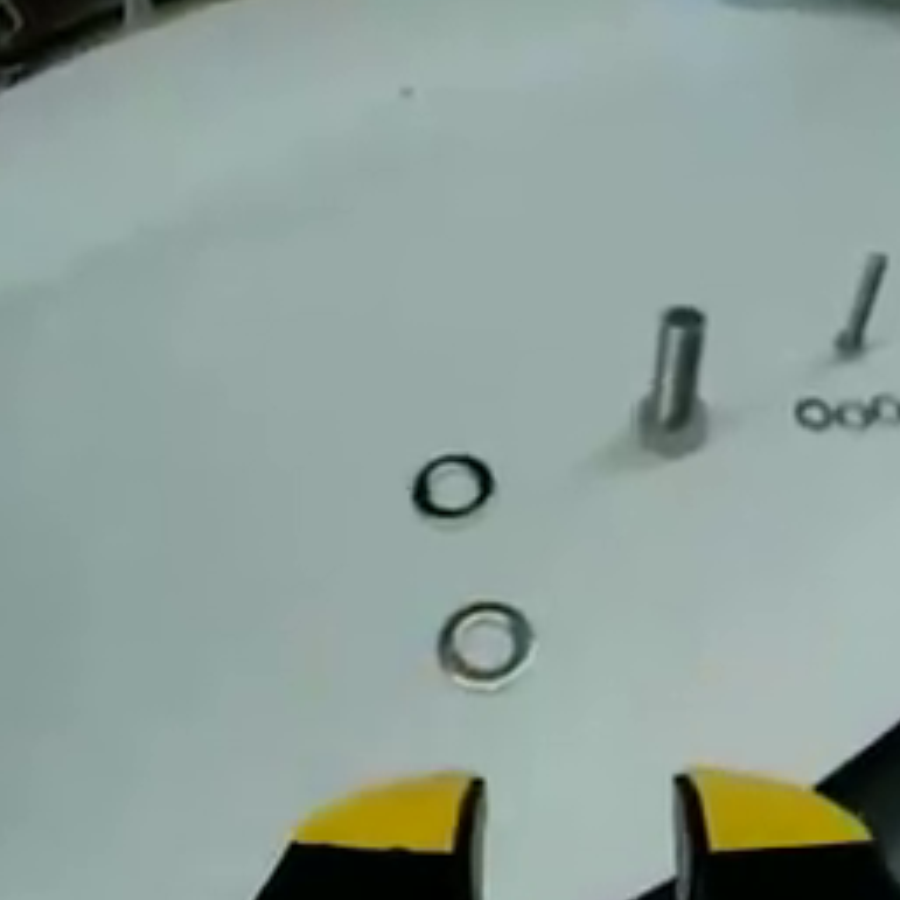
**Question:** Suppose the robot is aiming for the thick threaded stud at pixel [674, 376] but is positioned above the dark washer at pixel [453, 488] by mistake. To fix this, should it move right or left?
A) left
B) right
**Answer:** B) right

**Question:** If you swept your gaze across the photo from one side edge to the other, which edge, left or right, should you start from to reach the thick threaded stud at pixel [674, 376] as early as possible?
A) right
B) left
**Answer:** A) right

